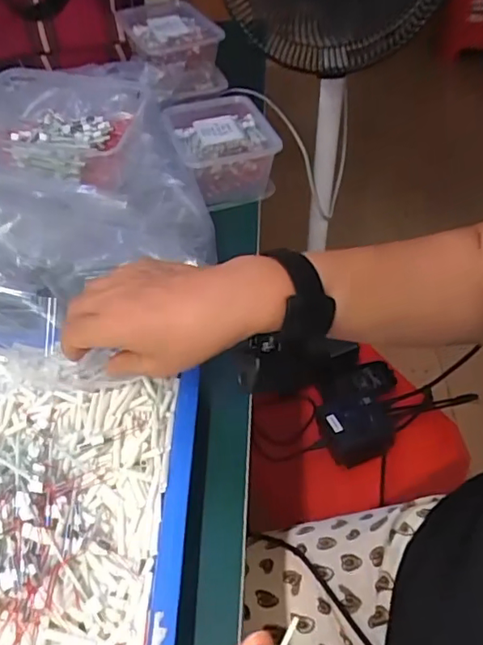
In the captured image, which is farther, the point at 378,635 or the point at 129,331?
the point at 378,635

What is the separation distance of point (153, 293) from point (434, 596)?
0.905 feet

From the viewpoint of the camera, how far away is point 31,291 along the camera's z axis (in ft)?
1.537

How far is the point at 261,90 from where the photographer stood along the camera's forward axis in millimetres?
814

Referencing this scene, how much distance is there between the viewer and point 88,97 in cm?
59.6

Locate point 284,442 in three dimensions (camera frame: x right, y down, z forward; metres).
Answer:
(0.057, 0.161, 0.736)

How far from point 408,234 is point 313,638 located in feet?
7.569

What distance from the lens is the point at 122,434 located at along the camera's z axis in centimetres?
40.0

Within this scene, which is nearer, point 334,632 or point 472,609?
point 472,609

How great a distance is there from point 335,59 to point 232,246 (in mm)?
278

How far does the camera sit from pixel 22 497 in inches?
13.45

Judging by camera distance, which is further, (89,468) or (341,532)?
(341,532)

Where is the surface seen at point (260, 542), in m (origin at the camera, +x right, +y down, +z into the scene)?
(0.018, 0.213, 0.530)

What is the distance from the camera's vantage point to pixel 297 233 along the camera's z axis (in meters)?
1.166

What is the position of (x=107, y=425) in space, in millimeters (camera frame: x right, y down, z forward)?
(-99, 76, 401)

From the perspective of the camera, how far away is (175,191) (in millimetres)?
559

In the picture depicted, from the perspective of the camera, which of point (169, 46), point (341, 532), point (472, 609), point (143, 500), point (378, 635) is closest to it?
point (472, 609)

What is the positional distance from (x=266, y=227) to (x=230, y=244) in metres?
0.387

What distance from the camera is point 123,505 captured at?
363mm

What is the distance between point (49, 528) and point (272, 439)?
1.401 feet

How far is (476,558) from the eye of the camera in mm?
316

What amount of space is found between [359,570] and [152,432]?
0.749 ft

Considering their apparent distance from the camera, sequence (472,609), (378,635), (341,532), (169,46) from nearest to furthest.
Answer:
(472,609) → (378,635) → (341,532) → (169,46)
